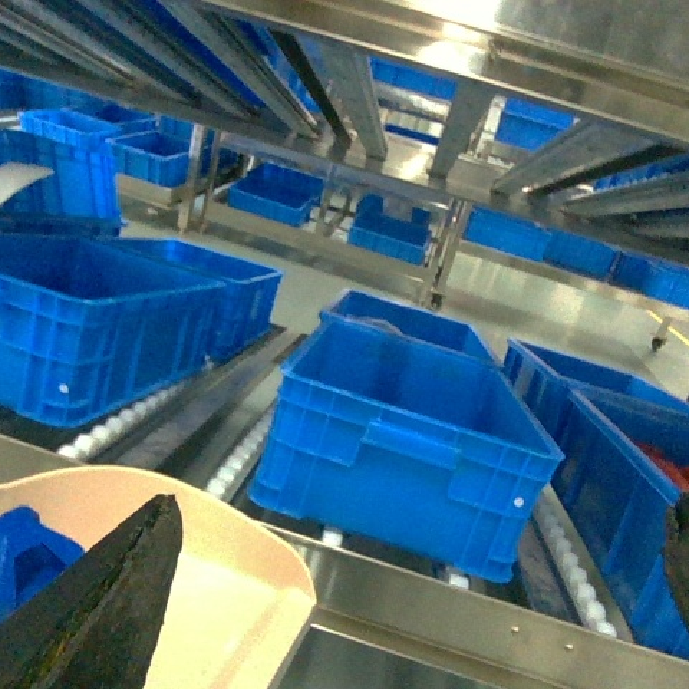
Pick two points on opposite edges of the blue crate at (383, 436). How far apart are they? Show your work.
Real size ≈ 29.6 cm
Edge pixels: (277, 402), (542, 488)
Size in the image = √((542 - 277)² + (488 - 402)²) = 279 px
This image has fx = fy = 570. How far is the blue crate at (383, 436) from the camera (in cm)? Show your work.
Distance = focal length × real size / size in the image = 570 × 29.6 / 279 = 60.5 cm
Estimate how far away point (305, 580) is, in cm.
32.3
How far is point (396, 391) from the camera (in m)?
1.01
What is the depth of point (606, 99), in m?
0.36
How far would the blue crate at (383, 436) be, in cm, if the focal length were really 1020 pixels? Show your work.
Distance = focal length × real size / size in the image = 1020 × 29.6 / 279 = 108.2 cm
